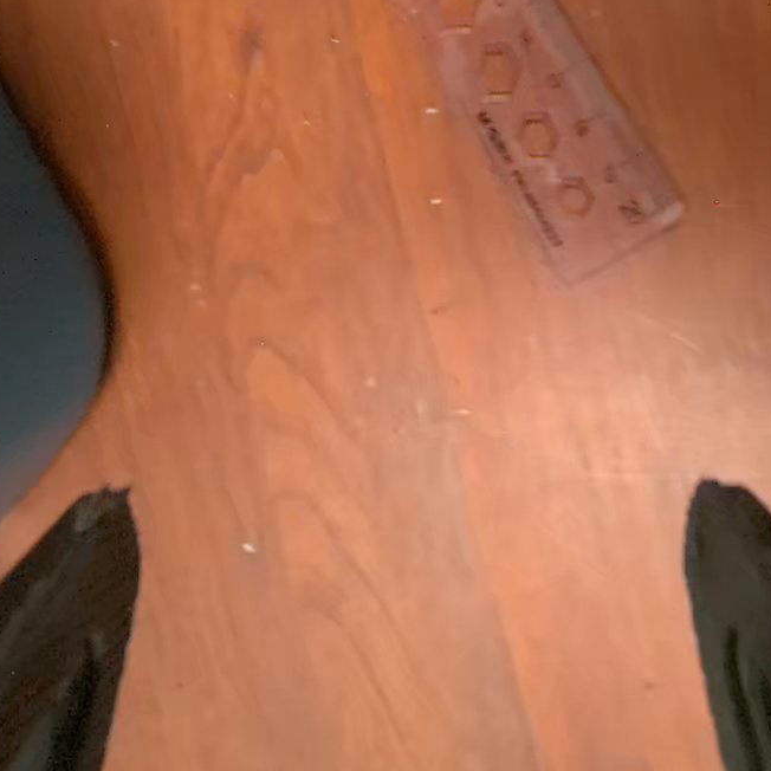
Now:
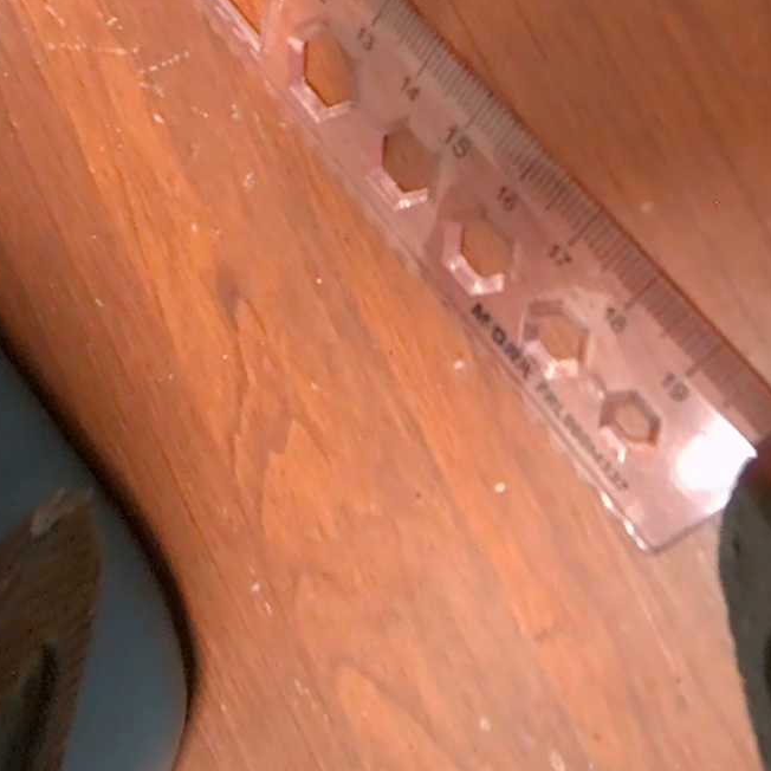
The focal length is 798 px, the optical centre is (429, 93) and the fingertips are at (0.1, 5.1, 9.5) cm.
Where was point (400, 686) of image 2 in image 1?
[305, 359]
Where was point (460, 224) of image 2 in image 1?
[485, 51]
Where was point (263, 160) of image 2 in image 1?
out of view
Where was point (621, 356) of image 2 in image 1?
[578, 153]
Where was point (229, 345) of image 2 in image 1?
[235, 86]
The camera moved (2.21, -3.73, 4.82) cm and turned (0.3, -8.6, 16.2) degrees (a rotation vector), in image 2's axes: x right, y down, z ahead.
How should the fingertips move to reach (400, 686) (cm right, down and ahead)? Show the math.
In image 1: (305, 359)
Lens distortion: small
Without the rotation = (305, 359) rotated by (-0.3, 8.6, -16.2) degrees = (503, 369)
Parallax in y = 369 - 686 = -317 px
Pixels from centre = 369 - 93 = 276 px
Depth = (focal length × move down - pixels from centre × move ahead) / parallax = (798 × (-3.73) - 276 × 4.82) / (-317) = (-2976.54 - 1330.32) / (-317) = -4306.86 / (-317) = 13.6 cm
Right of the camera ≈ -0.5 cm
Down from the camera ≈ 9.5 cm
Offset = (right, down, depth) - fingertips = (-0.5, 9.5, 13.6) - (0.1, 5.1, 9.5) = (-0.6, 4.4, 4.1) cm
Would the fingertips close on that exact spot? no
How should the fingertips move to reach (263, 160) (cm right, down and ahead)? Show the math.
In image 1: out of view, so can't triangulate
Depth by eye ≈ 13.7 cm
Right of the camera = (x - centre x) × depth / focal length = (263 - 429) × 13.7 / 798 = -2.8 cm
Down from the camera = (y - centre y) × depth / focal length = (160 - 93) × 13.7 / 798 = 1.2 cm
Offset = (right, down, depth) - fingertips = (-2.8, 1.2, 13.7) - (0.1, 5.1, 9.5) = (-2.9, -3.9, 4.2) cm
Would the fingertips close on that exact spot? no
